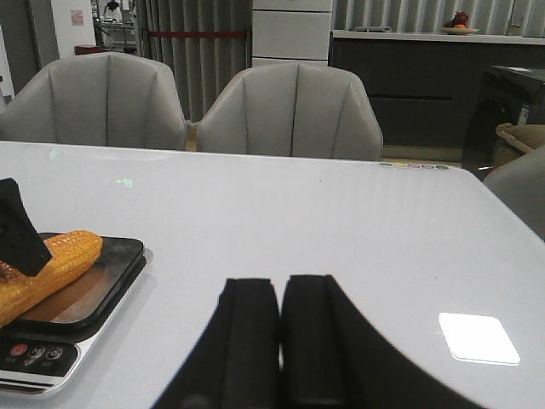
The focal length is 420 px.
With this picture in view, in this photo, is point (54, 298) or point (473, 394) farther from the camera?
point (54, 298)

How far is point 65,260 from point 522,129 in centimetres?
162.5

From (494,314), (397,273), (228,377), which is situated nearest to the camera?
(228,377)

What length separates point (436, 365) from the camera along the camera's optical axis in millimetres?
363

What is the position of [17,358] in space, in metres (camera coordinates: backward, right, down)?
(-0.321, -0.192, 0.124)

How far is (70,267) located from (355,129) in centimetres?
82.1

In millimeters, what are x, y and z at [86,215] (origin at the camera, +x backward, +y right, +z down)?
(-606, -264, 30)

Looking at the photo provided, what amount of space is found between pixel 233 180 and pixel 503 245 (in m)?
0.431

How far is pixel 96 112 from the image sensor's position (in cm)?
119.7

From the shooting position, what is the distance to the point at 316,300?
0.106 meters

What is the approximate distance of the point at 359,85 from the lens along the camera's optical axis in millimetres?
1113

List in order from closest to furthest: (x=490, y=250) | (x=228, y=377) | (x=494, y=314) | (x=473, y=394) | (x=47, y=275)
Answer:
1. (x=228, y=377)
2. (x=473, y=394)
3. (x=47, y=275)
4. (x=494, y=314)
5. (x=490, y=250)

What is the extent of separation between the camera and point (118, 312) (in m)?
0.410

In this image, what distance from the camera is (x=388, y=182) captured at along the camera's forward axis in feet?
2.507

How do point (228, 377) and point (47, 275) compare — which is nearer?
point (228, 377)

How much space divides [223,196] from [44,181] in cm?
30.9

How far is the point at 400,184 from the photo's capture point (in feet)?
2.483

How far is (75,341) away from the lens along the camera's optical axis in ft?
1.111

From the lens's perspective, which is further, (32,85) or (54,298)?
(32,85)

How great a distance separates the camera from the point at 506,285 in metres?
0.476

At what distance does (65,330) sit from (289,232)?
30.9 centimetres

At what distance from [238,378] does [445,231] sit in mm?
576

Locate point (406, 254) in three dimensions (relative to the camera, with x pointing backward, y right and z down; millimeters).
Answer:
(-531, 172, 75)
